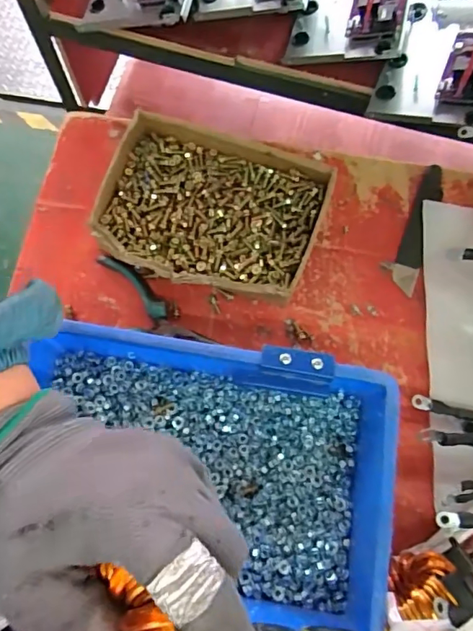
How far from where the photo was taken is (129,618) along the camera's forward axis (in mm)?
173

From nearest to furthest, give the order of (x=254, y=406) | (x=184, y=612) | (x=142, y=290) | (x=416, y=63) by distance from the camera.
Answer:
(x=184, y=612), (x=254, y=406), (x=142, y=290), (x=416, y=63)

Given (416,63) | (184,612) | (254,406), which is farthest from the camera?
(416,63)

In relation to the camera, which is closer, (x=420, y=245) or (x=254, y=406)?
(x=254, y=406)

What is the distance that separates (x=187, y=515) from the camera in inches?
7.41

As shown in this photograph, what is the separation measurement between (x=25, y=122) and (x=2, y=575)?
1564mm

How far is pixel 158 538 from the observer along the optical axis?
16.9 centimetres

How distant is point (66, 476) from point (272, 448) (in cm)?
26.3

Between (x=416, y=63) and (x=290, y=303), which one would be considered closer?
(x=290, y=303)

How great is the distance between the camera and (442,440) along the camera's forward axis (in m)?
0.404

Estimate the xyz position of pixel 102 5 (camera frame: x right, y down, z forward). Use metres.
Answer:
(-0.222, -0.514, 0.812)

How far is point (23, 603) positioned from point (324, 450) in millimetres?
292

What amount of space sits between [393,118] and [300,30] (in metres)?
0.226

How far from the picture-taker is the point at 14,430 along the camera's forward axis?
8.11 inches

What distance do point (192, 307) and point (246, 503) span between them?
7.51 inches

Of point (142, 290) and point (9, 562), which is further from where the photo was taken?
point (142, 290)

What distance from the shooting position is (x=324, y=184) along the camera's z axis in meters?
0.493

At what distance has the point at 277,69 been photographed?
0.819 m

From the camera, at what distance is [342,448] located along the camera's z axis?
41.7 cm

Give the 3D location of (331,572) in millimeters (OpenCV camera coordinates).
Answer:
(76, 206, 390)

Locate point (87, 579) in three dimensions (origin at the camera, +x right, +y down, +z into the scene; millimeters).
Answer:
(-56, 99, 181)

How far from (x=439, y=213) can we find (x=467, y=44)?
410 mm

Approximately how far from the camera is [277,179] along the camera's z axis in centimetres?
50.4
